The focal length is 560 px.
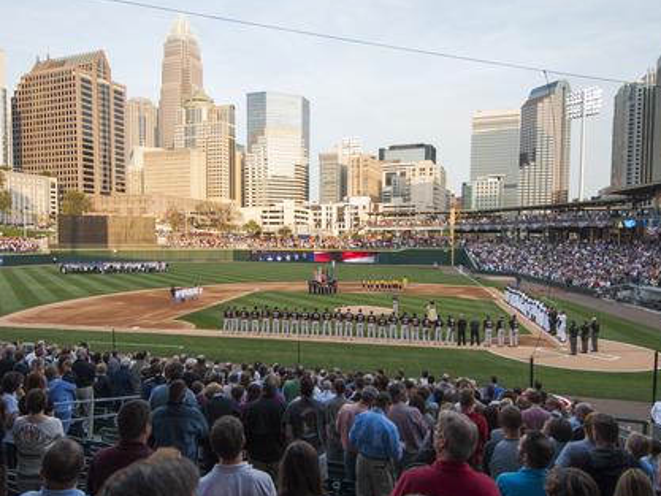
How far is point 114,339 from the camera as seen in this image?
2091cm

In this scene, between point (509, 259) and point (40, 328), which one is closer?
point (40, 328)

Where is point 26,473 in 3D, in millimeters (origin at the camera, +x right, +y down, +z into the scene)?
(-3052, 2260, 5364)

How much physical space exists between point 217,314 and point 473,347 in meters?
13.5

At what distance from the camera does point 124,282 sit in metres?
44.0

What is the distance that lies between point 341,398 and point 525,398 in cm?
301

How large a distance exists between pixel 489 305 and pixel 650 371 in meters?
15.1

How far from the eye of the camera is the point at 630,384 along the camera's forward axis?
718 inches

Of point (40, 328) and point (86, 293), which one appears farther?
point (86, 293)

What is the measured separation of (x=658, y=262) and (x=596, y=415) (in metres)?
43.3

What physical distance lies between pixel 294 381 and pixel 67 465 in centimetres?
754

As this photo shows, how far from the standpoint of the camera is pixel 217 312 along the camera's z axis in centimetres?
3030

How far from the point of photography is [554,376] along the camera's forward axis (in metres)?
19.0

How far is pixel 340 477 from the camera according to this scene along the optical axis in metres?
7.64

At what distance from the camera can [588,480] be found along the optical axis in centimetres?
329

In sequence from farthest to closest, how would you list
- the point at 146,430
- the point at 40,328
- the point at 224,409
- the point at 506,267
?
the point at 506,267, the point at 40,328, the point at 224,409, the point at 146,430

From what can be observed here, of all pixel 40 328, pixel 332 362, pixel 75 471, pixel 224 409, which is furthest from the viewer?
pixel 40 328

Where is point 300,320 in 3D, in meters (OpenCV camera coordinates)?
(-1.39, 3.27, 25.05)

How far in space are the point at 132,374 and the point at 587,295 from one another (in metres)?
37.1

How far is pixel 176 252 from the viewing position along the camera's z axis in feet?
228

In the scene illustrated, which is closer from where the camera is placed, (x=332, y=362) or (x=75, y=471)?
(x=75, y=471)

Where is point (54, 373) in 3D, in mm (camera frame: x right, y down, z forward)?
(-4876, 2217, 9510)

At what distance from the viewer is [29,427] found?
535cm
